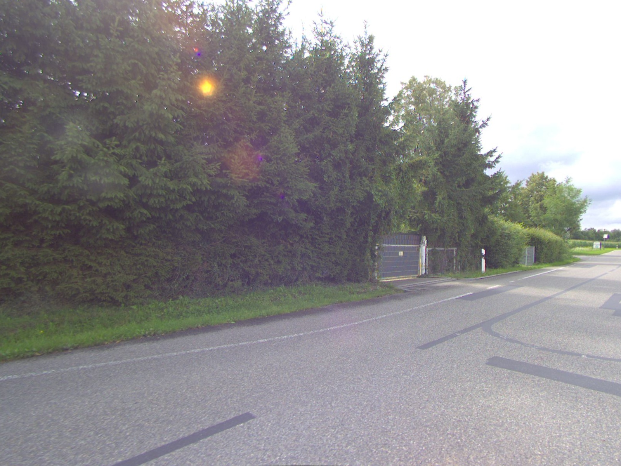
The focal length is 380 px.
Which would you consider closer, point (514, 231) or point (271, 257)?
point (271, 257)

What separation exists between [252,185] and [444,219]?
35.6 feet

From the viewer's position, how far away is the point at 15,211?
21.5 feet

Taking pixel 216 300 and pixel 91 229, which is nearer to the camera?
pixel 91 229

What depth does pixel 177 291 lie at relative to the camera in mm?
8795

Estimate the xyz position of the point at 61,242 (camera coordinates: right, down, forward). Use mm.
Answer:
(-4536, 176, 6898)

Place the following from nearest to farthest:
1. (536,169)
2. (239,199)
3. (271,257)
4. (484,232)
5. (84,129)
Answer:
(84,129), (239,199), (271,257), (484,232), (536,169)

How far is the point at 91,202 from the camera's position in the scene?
262 inches

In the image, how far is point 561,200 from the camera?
31391 mm

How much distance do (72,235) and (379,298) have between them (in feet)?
22.6

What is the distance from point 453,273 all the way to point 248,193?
34.7ft

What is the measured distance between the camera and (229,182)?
8367 millimetres

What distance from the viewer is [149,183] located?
275 inches

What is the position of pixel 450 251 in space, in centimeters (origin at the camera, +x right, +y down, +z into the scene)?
(668, 82, 1825)

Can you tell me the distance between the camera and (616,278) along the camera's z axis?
1574 cm

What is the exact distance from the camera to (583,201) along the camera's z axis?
31.5 meters

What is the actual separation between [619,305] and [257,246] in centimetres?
883

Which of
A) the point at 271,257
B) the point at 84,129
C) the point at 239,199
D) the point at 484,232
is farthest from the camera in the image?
the point at 484,232

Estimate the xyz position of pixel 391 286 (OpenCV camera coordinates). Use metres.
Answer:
(2.67, 1.68, 12.62)

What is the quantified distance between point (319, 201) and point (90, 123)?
5.94m

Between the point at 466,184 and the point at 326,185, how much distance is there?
33.0 ft

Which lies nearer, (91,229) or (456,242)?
(91,229)

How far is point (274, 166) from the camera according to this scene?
8.83 metres
